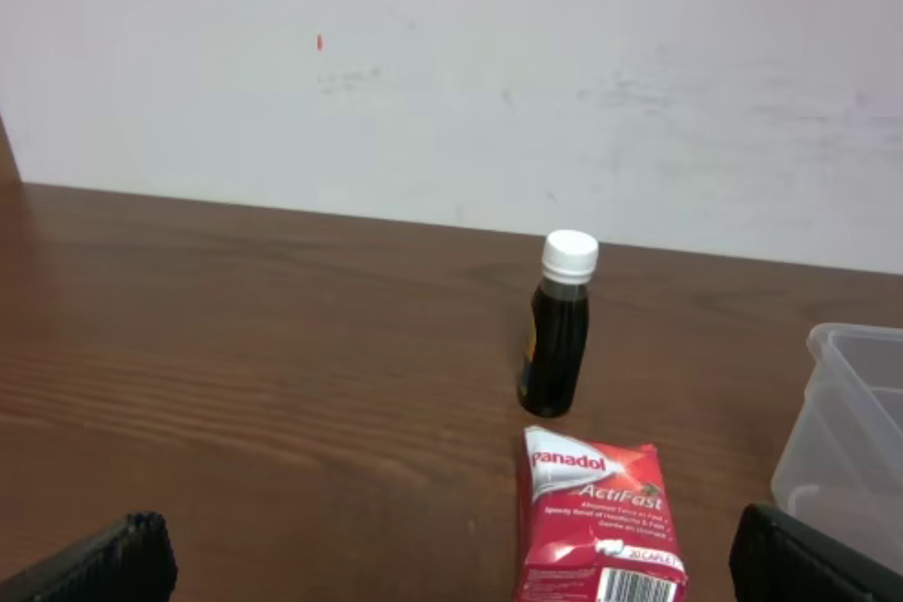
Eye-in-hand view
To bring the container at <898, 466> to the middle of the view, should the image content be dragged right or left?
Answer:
left
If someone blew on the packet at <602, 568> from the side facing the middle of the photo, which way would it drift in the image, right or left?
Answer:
right
